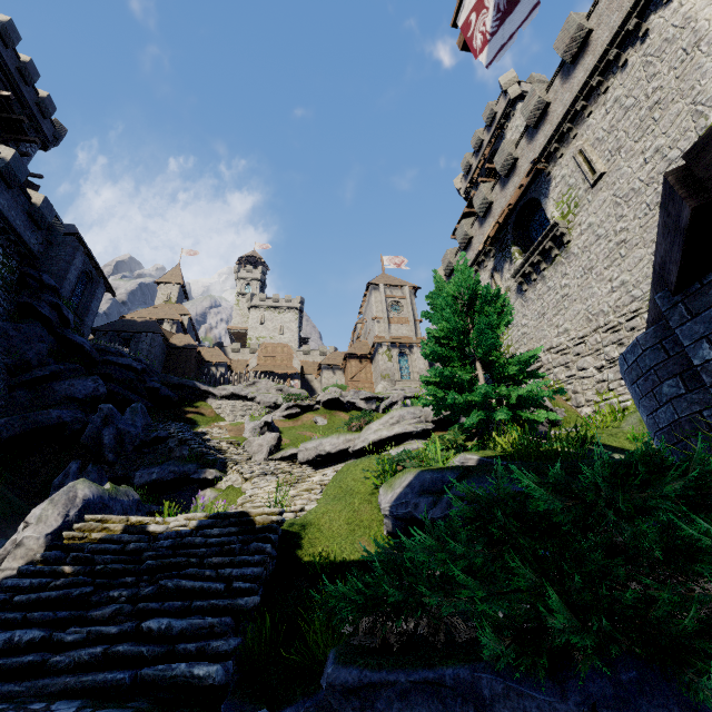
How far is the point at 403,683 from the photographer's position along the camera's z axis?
7.66 ft

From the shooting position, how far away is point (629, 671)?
6.05 ft

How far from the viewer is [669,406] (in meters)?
3.57

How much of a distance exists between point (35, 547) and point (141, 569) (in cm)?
217

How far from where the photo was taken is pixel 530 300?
20500mm

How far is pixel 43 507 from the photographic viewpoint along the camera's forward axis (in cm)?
684

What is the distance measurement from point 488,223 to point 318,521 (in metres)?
22.7

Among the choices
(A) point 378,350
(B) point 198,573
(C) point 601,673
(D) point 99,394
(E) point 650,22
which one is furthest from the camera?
(A) point 378,350

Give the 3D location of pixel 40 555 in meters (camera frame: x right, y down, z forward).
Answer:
(-5.22, 3.30, 5.89)

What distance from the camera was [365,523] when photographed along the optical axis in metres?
8.51

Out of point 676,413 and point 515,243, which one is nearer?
point 676,413

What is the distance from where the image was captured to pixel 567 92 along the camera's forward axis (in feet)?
57.7

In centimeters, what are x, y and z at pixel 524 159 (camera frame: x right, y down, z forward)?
(984, -1146, 2078)

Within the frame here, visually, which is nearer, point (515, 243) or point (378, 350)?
point (515, 243)

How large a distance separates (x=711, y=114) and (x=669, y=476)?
16.9m

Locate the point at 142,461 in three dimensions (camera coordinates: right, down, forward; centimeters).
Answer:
(-1149, 567, 1920)

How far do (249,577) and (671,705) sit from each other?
5.25 meters

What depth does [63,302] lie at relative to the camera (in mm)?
24609

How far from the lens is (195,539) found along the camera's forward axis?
6.54 meters

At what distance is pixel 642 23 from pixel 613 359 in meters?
13.4

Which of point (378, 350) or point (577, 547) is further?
point (378, 350)

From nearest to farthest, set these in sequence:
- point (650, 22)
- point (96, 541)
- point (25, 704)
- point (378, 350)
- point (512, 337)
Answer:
1. point (25, 704)
2. point (96, 541)
3. point (650, 22)
4. point (512, 337)
5. point (378, 350)

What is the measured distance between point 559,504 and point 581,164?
67.4ft
